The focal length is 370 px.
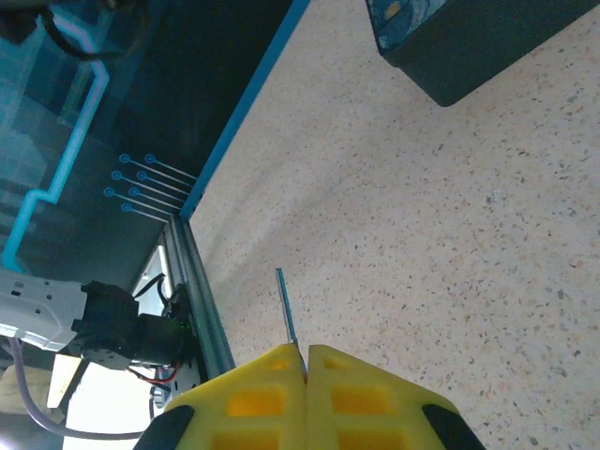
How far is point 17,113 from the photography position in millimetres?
570

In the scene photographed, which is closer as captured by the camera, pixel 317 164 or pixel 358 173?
pixel 358 173

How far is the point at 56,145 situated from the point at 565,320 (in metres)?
0.718

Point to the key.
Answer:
(285, 305)

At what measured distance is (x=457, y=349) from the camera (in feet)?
0.728

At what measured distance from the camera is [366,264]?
30.1cm

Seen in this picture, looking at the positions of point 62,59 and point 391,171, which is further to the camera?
point 62,59

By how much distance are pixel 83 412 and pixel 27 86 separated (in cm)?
67.4

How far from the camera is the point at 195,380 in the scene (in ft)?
1.447

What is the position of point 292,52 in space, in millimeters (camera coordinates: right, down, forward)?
(-14, -268, 554)

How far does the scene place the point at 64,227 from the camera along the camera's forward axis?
68.1 cm

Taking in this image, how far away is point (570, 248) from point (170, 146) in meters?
0.649

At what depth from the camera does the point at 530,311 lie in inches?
7.80

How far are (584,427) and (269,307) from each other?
0.275 metres

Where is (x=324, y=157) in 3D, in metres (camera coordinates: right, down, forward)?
(0.025, -0.076, 0.397)

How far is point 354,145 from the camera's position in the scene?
36.3cm

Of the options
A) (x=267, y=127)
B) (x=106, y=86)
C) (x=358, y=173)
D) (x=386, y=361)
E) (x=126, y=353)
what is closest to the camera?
(x=386, y=361)

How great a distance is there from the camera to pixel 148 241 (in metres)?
0.762
